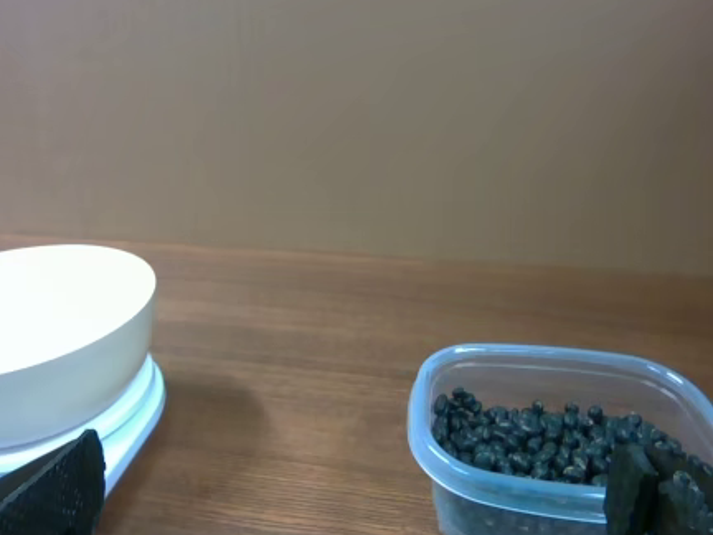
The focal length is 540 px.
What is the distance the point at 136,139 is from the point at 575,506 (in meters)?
0.583

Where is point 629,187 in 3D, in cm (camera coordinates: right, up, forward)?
(28.8, 8.4, 55.8)

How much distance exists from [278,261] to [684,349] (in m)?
0.419

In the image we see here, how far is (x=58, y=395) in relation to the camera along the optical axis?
284 millimetres

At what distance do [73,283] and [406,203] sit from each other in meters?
0.348

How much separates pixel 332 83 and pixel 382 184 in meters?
0.119

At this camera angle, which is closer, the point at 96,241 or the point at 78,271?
the point at 78,271

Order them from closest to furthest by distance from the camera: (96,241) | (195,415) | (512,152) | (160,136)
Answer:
(195,415), (512,152), (160,136), (96,241)

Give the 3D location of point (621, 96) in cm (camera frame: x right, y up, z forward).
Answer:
(26.2, 16.9, 52.3)

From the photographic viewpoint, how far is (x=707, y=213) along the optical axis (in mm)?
557

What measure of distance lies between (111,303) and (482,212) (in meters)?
0.389

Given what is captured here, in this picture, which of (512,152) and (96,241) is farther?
(96,241)

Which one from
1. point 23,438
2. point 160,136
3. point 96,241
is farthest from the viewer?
point 96,241

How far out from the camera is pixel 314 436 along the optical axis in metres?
0.365

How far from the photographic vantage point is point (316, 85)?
0.565 m

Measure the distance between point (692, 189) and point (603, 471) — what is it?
41.4cm

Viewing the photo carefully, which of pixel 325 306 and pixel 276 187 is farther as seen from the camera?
pixel 276 187

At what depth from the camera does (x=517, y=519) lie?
0.825ft

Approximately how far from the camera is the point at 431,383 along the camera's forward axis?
0.311m

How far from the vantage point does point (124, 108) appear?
0.608 m

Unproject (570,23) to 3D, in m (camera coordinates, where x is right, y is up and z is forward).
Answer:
(0.203, 0.231, 0.503)

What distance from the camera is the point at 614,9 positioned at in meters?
0.491

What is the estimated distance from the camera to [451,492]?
26.7 cm
